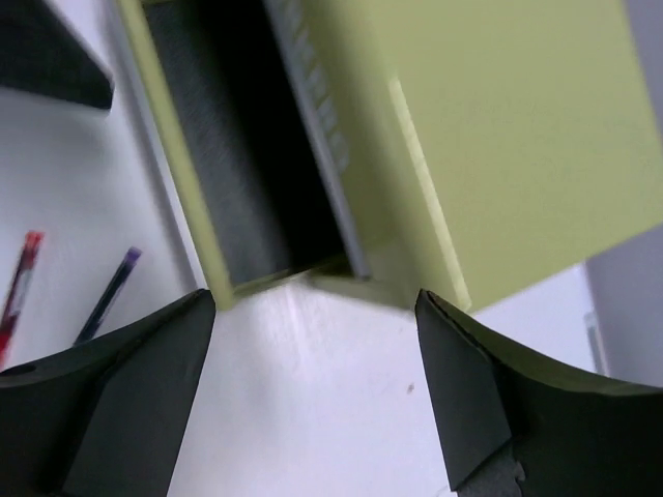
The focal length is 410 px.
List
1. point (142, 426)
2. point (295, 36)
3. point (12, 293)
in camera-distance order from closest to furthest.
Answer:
point (142, 426) < point (295, 36) < point (12, 293)

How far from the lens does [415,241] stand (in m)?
0.162

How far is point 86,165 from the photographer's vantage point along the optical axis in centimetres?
30.7

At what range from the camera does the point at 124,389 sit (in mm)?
84

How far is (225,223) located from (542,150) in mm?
240

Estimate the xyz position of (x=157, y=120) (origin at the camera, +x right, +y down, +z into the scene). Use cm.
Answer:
(-10.8, -8.4, 25.1)

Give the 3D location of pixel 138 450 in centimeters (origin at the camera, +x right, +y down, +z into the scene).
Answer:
(-4.4, 4.4, 9.0)

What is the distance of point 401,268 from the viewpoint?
0.584 feet

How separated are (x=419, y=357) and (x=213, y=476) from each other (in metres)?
0.205

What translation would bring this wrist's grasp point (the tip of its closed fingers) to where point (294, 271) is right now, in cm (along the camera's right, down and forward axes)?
(-2.4, -0.3, 18.0)

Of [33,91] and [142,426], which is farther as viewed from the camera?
[33,91]

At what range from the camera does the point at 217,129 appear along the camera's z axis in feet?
1.086

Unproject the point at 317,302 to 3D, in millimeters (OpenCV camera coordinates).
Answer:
(-13, 42, 356)

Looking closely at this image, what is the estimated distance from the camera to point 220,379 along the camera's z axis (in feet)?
1.086

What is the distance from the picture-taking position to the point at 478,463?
0.287ft

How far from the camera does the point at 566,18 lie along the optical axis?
178 millimetres

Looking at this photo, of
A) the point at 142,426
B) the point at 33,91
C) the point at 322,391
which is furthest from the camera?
the point at 322,391

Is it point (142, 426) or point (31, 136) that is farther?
point (31, 136)

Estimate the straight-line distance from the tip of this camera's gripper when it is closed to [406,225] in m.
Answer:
0.048

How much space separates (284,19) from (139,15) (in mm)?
112

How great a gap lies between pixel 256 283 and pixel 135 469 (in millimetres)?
241

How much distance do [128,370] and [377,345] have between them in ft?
0.997

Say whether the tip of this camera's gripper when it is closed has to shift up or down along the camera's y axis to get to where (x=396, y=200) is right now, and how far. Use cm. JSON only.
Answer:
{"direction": "up", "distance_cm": 3.9}

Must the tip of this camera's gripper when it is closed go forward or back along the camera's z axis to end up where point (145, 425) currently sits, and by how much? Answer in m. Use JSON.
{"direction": "back", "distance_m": 0.055}

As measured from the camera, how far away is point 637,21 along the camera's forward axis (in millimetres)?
358

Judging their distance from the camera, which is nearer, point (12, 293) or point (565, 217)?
point (565, 217)

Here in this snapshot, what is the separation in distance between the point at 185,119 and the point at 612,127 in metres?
0.289
